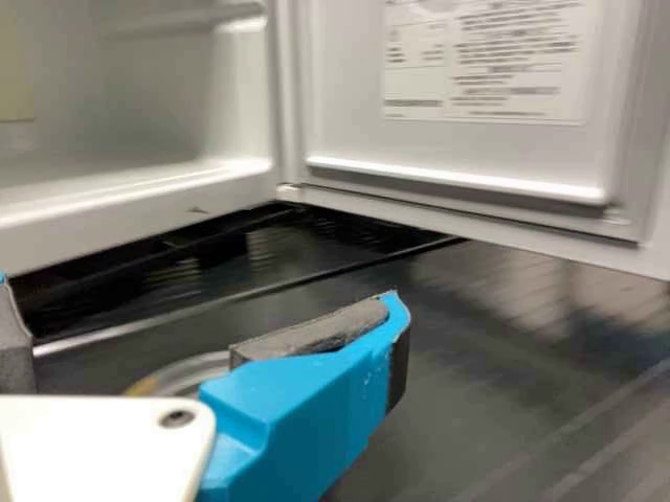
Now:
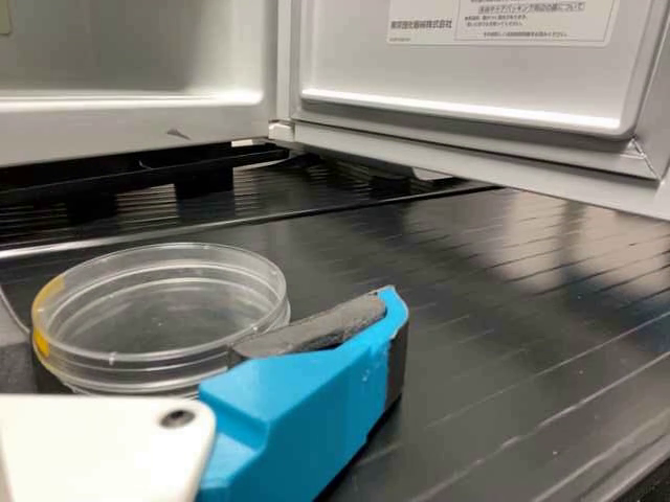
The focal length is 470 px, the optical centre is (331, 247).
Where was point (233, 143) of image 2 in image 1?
[246, 208]
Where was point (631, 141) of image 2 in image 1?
[612, 208]
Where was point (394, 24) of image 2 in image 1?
[387, 102]
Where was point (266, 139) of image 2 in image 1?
[276, 200]
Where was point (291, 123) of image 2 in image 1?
[299, 186]
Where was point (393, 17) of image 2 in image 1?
[385, 96]
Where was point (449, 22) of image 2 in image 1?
[437, 102]
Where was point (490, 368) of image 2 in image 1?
[495, 438]
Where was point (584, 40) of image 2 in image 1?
[560, 119]
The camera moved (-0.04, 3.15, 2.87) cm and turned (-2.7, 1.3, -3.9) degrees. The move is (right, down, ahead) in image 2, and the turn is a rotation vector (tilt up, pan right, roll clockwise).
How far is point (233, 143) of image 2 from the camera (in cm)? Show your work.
Match in image 1: (246, 208)
Lens distortion: small
With the camera's turn undone = (246, 208) rotated by (2.7, -1.3, 3.9) degrees = (238, 179)
Disparity in y = 179 - 143 = 36 px
Pixels from centre = 179 - 247 = -68 px
Depth = (focal length · move down - pixels from centre · move ahead) / disparity = (470 · 3.15 - (-68) · 2.87) / 36 = (1480.5 - (-195.16)) / 36 = 1675.66 / 36 = 46.5 cm
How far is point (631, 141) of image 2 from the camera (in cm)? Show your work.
Match in image 1: (612, 208)
Lens distortion: small
With the camera's turn undone = (612, 208) rotated by (2.7, -1.3, 3.9) degrees = (602, 205)
Disparity in y = 205 - 141 = 64 px
Pixels from centre = 205 - 247 = -42 px
Depth = (focal length · move down - pixels from centre · move ahead) / disparity = (470 · 3.15 - (-42) · 2.87) / 64 = (1480.5 - (-120.54)) / 64 = 1601.04 / 64 = 25.0 cm
